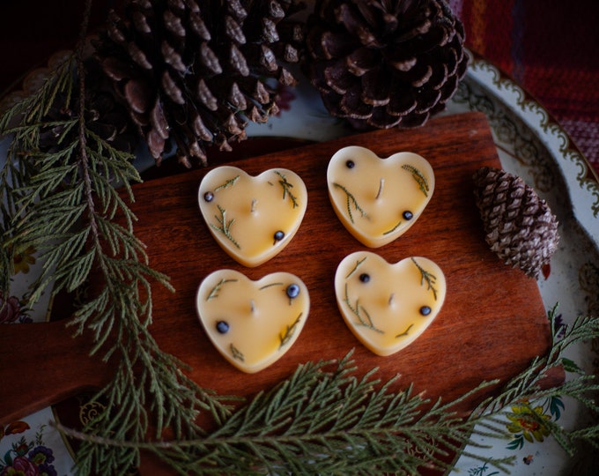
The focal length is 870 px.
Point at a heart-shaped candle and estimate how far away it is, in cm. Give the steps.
Location: (388, 299)
Endpoints: (336, 294), (442, 302)
Apparent span = sqrt((442 - 336)^2 + (302 - 294)^2) = 106 px
Real span: about 5.0 cm
Distance = focal length * real span / apparent span = 870 * 5.0 / 106 = 41.0 cm
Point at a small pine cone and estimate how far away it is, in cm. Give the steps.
Location: (515, 220)
Endpoints: (483, 167), (543, 265)
Apparent span = sqrt((543 - 483)^2 + (265 - 167)^2) = 115 px
Real span: about 5.3 cm
Distance = focal length * real span / apparent span = 870 * 5.3 / 115 = 40.1 cm
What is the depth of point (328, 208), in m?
0.42
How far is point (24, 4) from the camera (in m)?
0.47
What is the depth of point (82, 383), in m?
0.39
